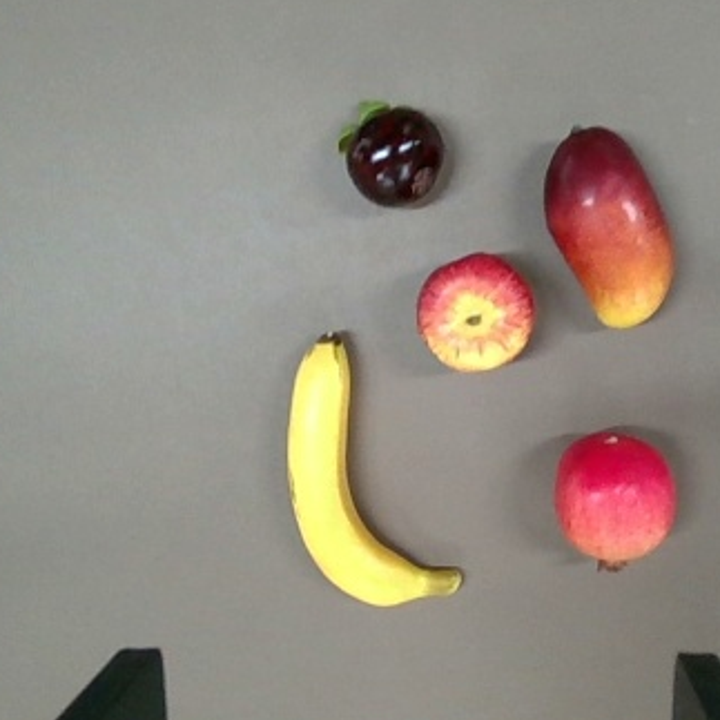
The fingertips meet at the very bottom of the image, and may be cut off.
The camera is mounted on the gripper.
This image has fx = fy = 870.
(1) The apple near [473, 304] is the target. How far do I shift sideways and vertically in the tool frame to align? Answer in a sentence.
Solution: It's 0.4 inches to the right and 2.8 inches up.
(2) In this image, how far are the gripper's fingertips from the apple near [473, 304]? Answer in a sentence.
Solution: It's 14.3 inches.
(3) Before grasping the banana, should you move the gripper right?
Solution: No.
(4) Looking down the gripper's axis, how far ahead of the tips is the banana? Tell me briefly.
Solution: 15.6 inches more.
